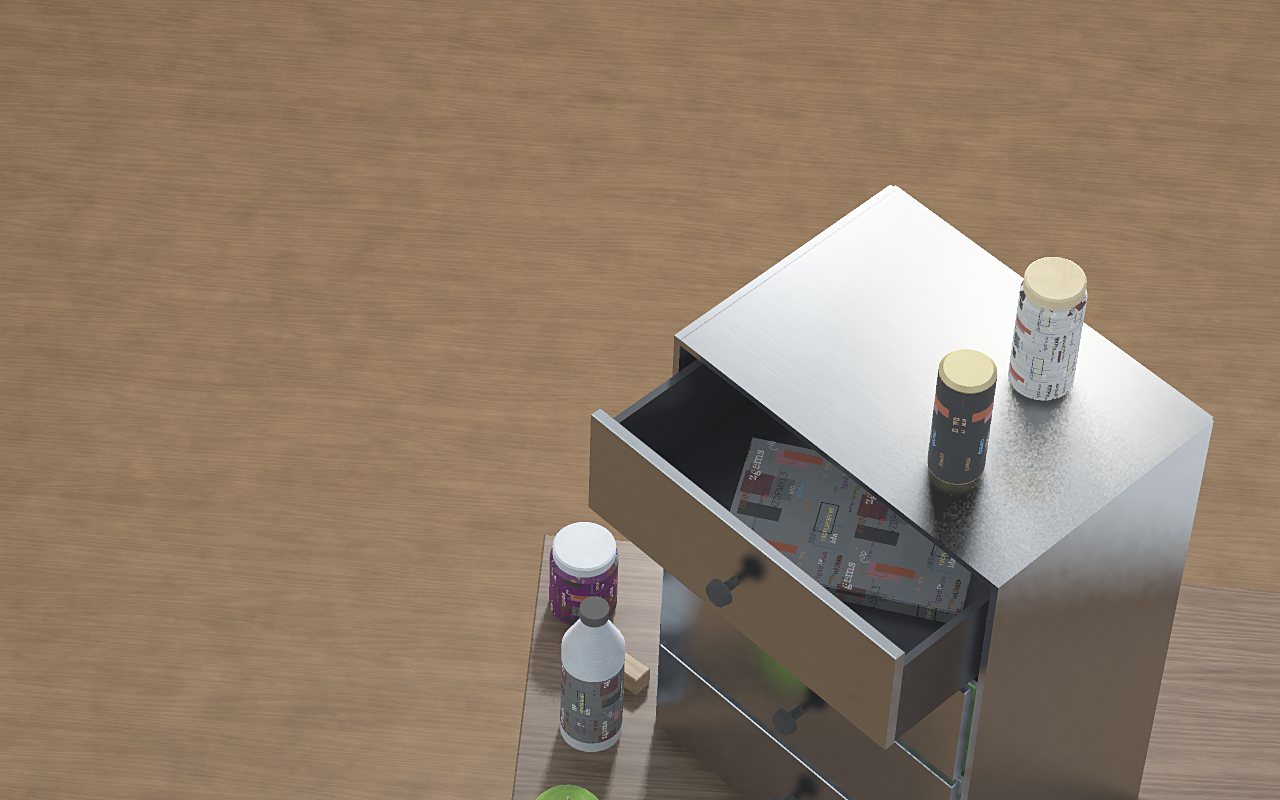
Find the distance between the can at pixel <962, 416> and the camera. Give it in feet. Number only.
11.9
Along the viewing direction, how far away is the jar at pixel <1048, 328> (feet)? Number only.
12.2
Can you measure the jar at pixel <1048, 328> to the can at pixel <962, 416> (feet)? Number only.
0.4
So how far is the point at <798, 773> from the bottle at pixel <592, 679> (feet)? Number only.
0.8
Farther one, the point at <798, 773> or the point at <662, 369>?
point at <662, 369>
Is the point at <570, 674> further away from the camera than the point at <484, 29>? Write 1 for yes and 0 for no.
0
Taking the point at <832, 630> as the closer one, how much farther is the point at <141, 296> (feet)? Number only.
7.1
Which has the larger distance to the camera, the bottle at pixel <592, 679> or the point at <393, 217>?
point at <393, 217>
